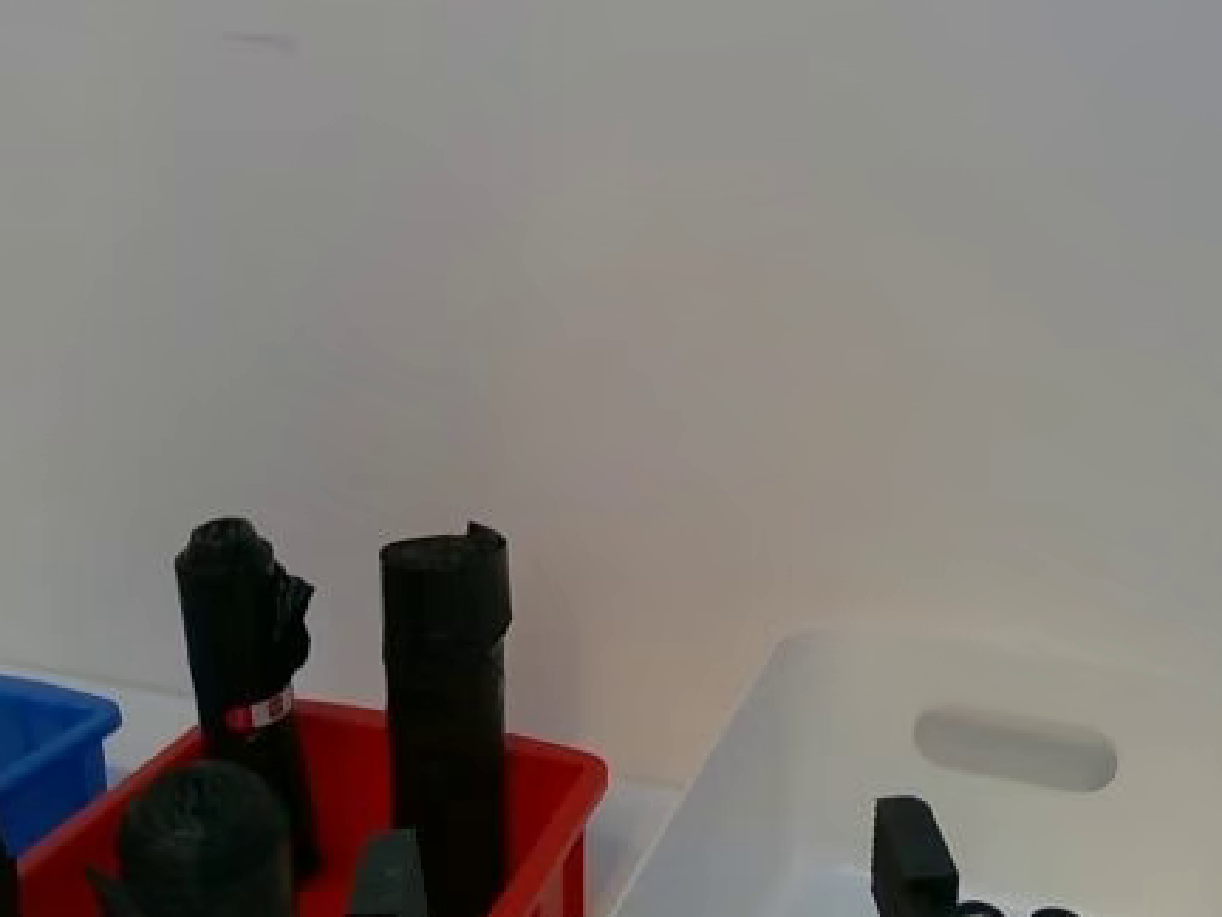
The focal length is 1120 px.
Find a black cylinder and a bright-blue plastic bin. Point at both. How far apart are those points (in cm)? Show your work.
Black cylinder: at (448, 612), depth ≈ 40.0 cm
Bright-blue plastic bin: at (41, 731), depth ≈ 49.0 cm
Gap across the image ≈ 20.5 cm
Depth gap = 49.0 − 40.0 = 9.0 cm
Distance = √(gap across the image² + depth gap²) = √(20.5² + 9.0²) = 22.4 cm
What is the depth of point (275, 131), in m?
0.512
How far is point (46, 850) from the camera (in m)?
0.386
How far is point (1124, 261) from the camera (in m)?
0.420
